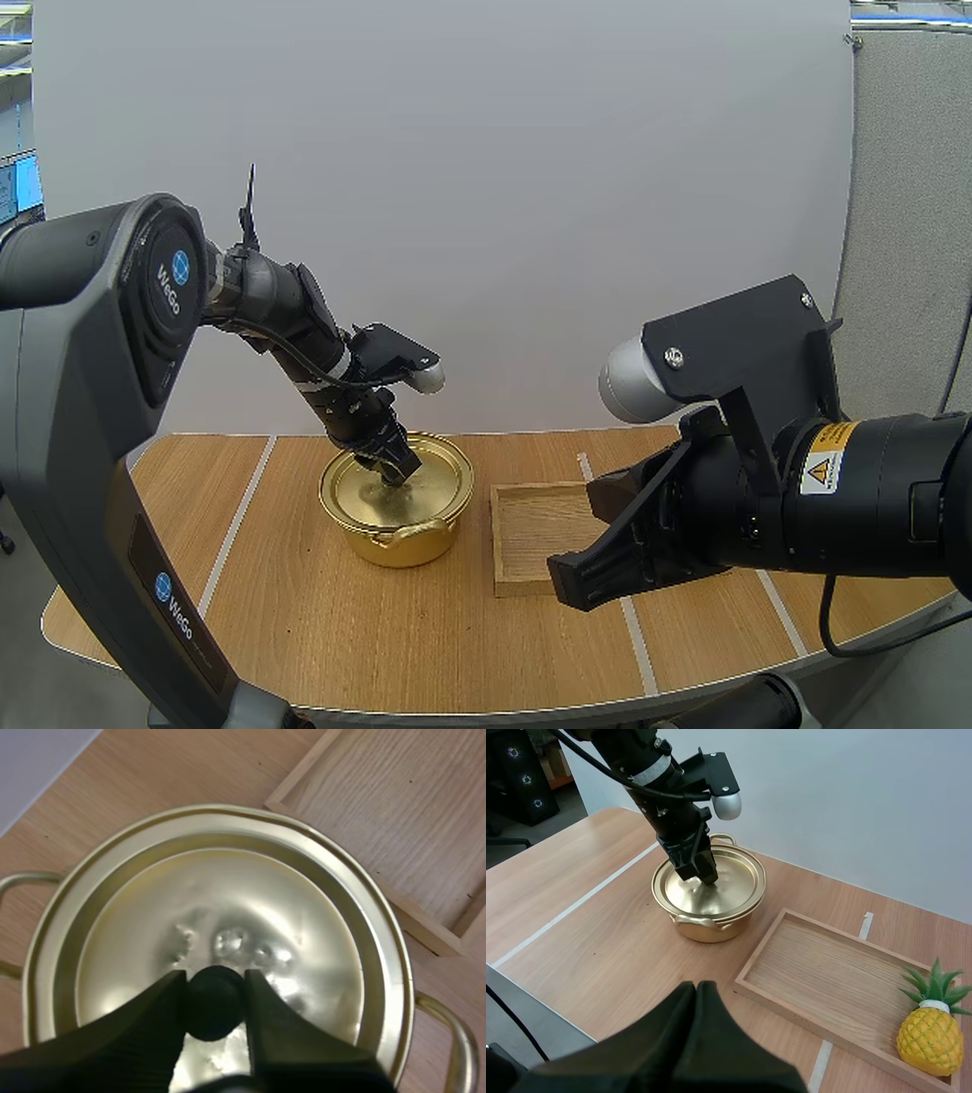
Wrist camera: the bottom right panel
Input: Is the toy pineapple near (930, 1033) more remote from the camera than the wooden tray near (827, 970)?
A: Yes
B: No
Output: B
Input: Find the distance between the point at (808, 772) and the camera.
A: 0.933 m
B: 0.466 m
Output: B
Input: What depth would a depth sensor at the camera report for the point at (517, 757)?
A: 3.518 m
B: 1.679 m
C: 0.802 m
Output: B
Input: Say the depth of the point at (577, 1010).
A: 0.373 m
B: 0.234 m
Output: A
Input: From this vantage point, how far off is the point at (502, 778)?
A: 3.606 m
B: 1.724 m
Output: B
